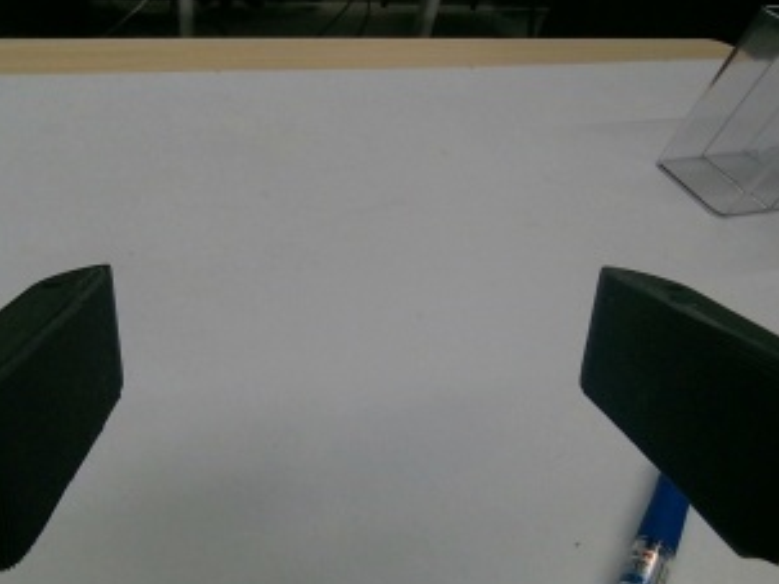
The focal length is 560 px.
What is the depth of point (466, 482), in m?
0.200
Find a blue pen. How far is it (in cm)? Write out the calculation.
Pixel: (654, 546)
Opposite edges: (639, 535), (677, 549)
Size in pixels = √((677 − 639)² + (549 − 535)²) = 40 px
Actual size ≈ 1.3 cm
Depth = focal length × actual size / size in pixels = 560 × 1.3 / 40 = 18.2 cm
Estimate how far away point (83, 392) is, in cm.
8.5
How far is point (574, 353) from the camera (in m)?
0.249
